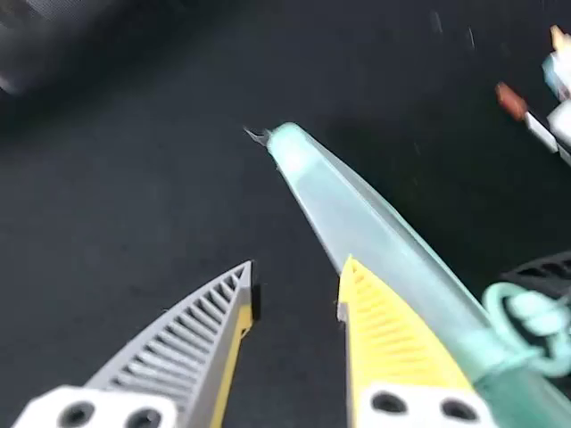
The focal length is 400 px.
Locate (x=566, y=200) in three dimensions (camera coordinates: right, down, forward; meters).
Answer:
(0.221, -0.007, 0.309)

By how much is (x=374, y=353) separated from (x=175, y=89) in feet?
1.315

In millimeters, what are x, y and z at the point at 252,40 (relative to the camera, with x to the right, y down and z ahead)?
(-25, -178, 427)

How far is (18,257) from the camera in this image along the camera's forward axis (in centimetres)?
41.5

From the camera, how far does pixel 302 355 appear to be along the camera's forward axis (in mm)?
320

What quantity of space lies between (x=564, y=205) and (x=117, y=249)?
0.381 m

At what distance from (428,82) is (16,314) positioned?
17.54 inches

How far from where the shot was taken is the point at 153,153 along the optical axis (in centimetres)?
41.3

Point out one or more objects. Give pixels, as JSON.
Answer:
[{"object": "pouch", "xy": [356, 214]}]

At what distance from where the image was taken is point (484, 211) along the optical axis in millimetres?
320

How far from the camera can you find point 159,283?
1.207 ft

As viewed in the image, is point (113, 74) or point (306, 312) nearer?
point (306, 312)

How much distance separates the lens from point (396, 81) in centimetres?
37.3

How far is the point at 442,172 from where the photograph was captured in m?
0.338

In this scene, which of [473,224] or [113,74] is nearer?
[473,224]

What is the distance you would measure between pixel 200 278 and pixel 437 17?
328 mm

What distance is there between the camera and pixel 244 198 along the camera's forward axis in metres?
0.373
